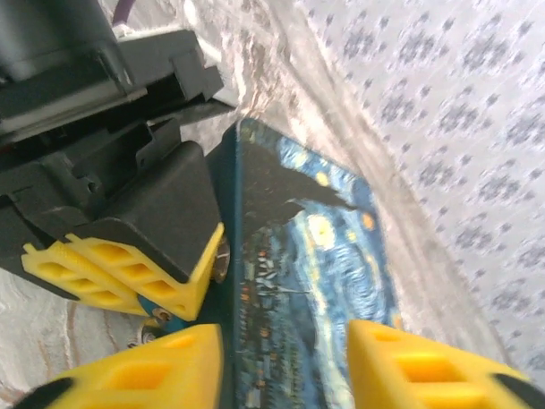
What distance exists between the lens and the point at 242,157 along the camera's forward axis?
7.28 inches

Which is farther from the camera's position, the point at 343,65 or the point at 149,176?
the point at 343,65

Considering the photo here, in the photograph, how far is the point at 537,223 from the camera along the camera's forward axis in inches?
18.94

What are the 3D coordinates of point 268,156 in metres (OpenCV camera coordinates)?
(-0.003, -0.027, 0.200)

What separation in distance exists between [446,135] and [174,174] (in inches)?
19.30

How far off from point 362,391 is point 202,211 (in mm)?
85

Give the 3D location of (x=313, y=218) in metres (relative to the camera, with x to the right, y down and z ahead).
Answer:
(0.024, 0.008, 0.204)

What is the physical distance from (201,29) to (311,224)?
0.788ft

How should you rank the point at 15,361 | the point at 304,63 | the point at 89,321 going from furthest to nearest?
the point at 304,63, the point at 89,321, the point at 15,361

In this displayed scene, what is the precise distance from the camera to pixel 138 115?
112mm

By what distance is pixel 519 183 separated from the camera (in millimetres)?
477

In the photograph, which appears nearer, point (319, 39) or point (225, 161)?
point (225, 161)

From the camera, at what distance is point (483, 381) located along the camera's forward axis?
0.06 metres

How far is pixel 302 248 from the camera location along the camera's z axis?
187 mm

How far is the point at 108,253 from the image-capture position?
0.11 m

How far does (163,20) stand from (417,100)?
373 millimetres

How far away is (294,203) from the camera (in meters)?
0.20

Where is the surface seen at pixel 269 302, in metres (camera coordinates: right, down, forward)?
(-0.001, 0.044, 0.157)

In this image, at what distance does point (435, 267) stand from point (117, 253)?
1.512 ft

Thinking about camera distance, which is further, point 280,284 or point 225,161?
point 225,161

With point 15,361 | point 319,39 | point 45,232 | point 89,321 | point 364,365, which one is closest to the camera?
point 364,365

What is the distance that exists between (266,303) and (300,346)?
26 mm

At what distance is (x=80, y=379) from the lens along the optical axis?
65 mm
